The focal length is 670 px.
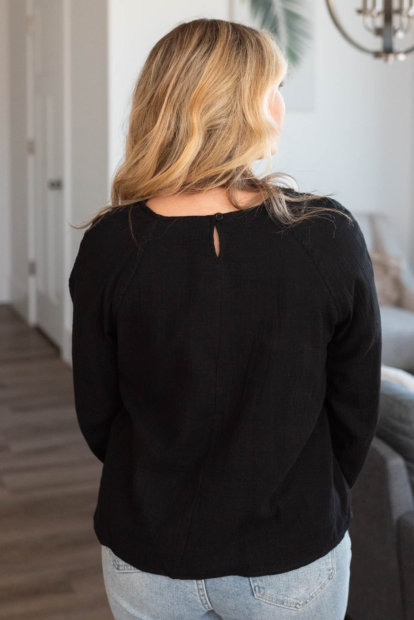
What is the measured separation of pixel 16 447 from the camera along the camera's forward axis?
2.91 metres

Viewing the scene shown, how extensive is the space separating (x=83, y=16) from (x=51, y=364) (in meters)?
2.00

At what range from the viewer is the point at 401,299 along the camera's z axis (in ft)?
13.1

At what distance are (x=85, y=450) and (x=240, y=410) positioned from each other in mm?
2263

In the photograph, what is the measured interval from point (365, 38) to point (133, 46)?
67.1 inches

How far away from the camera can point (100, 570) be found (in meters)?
2.03

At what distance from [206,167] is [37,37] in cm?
422

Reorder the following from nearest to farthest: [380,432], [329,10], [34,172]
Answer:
[380,432], [329,10], [34,172]

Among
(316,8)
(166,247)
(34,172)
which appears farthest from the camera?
(34,172)

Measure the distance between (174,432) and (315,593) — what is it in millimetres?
266

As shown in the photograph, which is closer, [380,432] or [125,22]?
[380,432]

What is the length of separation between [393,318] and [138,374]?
3.10 m

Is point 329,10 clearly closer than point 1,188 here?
Yes

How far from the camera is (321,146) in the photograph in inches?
164

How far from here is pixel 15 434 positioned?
120 inches

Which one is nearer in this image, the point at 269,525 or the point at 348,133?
the point at 269,525

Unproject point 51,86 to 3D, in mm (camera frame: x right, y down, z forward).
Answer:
(-985, -1415, 4219)

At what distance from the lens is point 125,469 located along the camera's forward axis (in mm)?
854

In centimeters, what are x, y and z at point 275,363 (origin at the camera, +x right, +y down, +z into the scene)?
(8, 6, 75)

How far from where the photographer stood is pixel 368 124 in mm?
4320

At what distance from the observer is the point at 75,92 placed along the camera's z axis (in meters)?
3.82

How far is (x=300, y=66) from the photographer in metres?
3.97

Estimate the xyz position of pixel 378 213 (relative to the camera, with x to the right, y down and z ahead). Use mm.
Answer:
(1144, -644, 4438)
